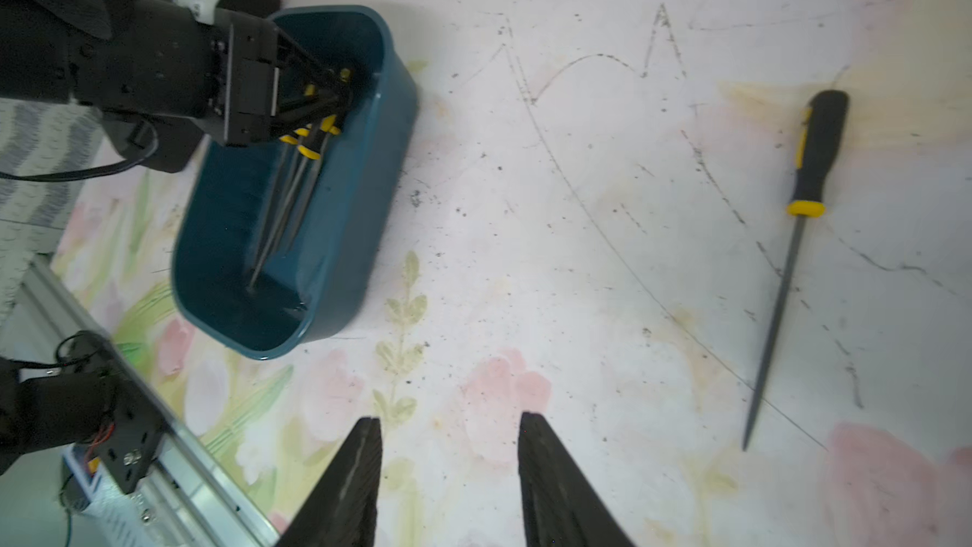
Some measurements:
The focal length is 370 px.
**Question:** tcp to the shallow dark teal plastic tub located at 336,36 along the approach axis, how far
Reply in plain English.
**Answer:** Still 27.9 centimetres.

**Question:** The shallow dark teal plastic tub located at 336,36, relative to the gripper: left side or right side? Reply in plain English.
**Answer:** Confirmed: left.

